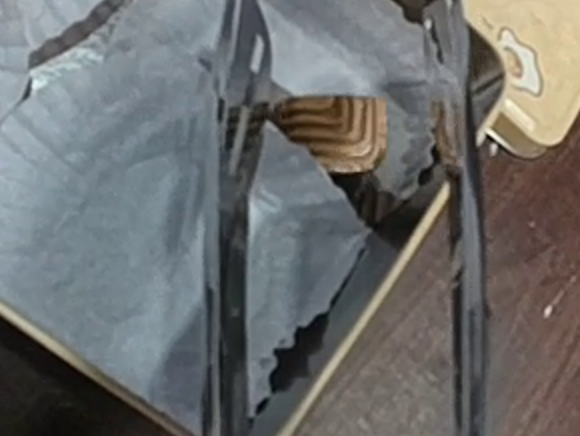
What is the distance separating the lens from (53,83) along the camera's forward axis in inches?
6.06

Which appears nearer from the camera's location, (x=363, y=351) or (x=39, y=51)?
(x=39, y=51)

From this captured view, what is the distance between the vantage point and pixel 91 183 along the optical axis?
161 mm

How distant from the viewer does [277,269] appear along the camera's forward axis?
0.557 ft

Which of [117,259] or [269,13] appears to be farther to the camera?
[269,13]

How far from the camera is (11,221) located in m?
0.15

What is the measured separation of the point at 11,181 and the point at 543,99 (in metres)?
0.16

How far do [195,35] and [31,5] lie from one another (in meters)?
0.04

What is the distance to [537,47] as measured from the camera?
0.21m

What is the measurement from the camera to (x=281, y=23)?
0.18 metres

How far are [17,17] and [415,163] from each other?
0.342 ft

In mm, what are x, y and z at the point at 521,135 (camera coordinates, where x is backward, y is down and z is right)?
(-200, -27, 71)

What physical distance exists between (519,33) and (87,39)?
0.432ft

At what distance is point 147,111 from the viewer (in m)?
0.16

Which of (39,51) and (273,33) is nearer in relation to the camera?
(39,51)

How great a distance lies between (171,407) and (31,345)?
0.04 m

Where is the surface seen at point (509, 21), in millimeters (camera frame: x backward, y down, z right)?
(-206, -66, 69)

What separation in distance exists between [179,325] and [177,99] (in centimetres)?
5.5

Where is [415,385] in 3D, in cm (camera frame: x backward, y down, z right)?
(-18.5, 4.7, 3.6)

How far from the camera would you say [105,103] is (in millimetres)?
159

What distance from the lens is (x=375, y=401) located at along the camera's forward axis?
7.09 inches
